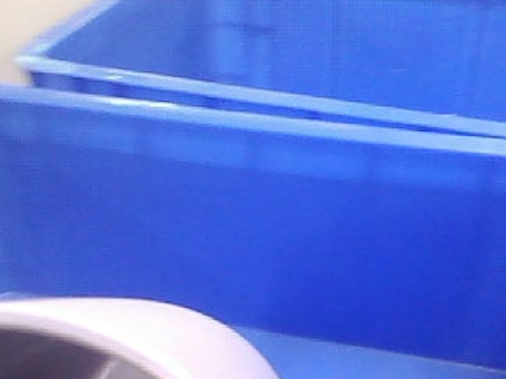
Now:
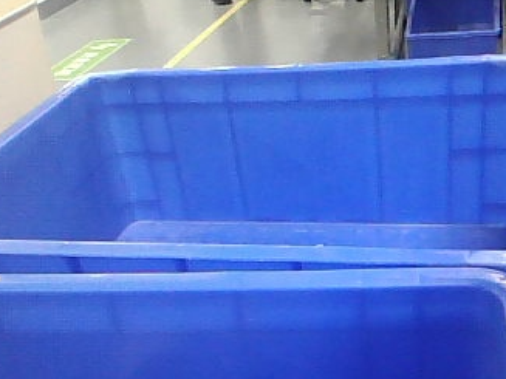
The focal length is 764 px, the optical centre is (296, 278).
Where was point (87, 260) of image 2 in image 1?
[225, 103]
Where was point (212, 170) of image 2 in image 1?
[308, 52]
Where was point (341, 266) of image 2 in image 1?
[469, 136]
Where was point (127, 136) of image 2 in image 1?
[230, 6]
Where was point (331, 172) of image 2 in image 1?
[425, 68]
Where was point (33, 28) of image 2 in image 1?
out of view
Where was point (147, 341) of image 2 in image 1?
[279, 182]
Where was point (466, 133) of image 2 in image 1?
out of view
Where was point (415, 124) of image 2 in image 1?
out of view
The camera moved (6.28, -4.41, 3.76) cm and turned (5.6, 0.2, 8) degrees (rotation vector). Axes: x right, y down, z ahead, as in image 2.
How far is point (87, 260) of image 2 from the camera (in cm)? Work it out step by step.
In image 1: (225, 103)
Lens distortion: small
With the camera's turn undone = (225, 103) rotated by (-5.6, -0.2, -8) degrees = (205, 191)
Disparity in x = 205 - 87 = 118 px
Pixels from centre = 205 - 296 = -91 px
Depth = (focal length × move right - pixels from centre × move ahead) / disparity = (764 × 6.28 - (-91) × 3.76) / 118 = (4797.92 - (-342.16)) / 118 = 5140.08 / 118 = 43.6 cm
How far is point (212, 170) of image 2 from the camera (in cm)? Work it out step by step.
In image 1: (308, 52)
Lens distortion: small
With the camera's turn undone = (308, 52) rotated by (-5.6, -0.2, -8) degrees = (279, 132)
Disparity in x = 279 - 212 = 67 px
Pixels from centre = 279 - 296 = -17 px
Depth = (focal length × move right - pixels from centre × move ahead) / disparity = (764 × 6.28 - (-17) × 3.76) / 67 = (4797.92 - (-63.92)) / 67 = 4861.84 / 67 = 72.6 cm
